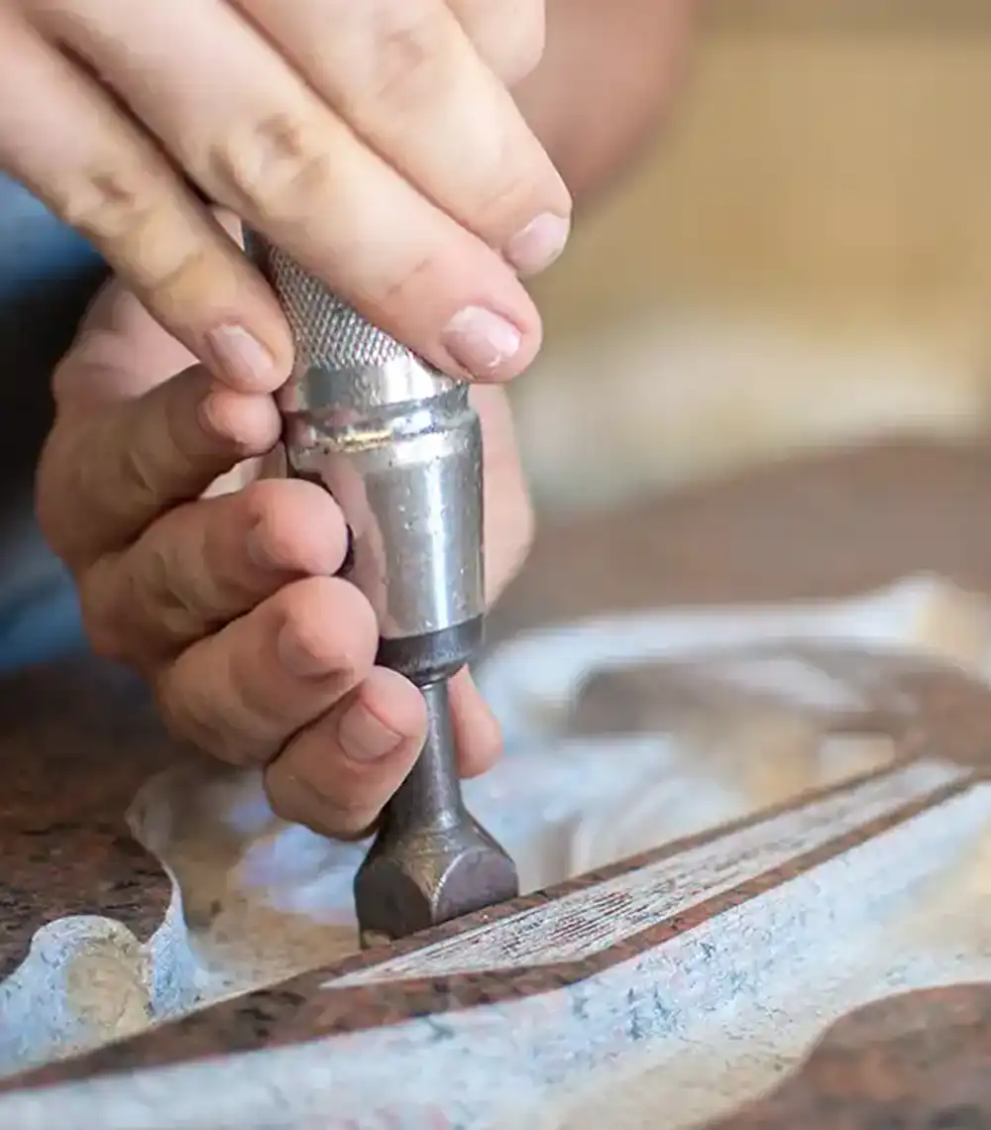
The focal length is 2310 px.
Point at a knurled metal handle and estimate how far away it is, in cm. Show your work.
Position in the image: (322, 315)
Edges: (246, 245), (381, 365)
Apparent size = √((381 - 246)² + (365 - 245)²) = 181 px
Physical size ≈ 2.8 cm
Distance = focal length × physical size / apparent size = 2310 × 2.8 / 181 = 35.7 cm
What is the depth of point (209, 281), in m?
0.357
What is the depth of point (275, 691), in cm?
38.9
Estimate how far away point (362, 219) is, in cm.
34.6
